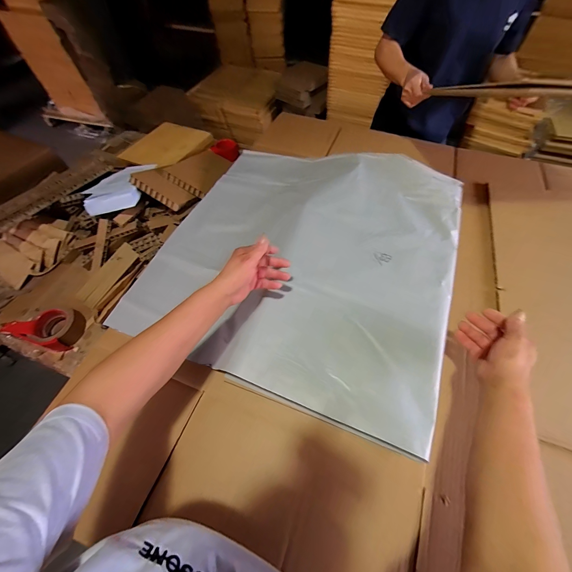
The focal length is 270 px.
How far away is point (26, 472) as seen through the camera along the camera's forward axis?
8.80 inches

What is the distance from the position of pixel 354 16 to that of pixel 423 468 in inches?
73.79

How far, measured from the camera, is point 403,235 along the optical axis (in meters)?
0.640

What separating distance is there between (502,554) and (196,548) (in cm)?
29.6

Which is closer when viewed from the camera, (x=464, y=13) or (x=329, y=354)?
(x=329, y=354)

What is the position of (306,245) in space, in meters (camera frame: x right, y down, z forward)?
(0.046, -0.093, 0.617)

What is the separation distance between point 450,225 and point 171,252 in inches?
27.05

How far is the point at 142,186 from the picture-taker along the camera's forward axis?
791 millimetres

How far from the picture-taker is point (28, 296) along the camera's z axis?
2.470 feet

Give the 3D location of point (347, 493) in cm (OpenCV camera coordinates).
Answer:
(10.1, 34.1, 44.7)

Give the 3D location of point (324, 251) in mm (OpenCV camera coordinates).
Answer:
(86, -77, 614)

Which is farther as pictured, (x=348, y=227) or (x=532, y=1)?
(x=532, y=1)

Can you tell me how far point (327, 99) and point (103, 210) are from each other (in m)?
1.487

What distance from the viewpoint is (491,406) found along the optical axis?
35.9cm

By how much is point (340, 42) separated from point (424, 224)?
1.387 metres

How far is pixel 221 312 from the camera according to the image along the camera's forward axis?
43.0cm

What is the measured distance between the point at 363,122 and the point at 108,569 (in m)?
2.035

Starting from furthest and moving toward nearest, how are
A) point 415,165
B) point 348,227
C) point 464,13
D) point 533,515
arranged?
point 464,13 > point 415,165 > point 348,227 > point 533,515

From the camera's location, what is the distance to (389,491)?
444mm

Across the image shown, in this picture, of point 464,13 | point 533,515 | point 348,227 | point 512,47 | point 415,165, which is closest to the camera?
point 533,515

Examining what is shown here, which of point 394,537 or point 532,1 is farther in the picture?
point 532,1

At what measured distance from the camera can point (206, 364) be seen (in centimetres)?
53.8

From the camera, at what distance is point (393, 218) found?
26.16 inches
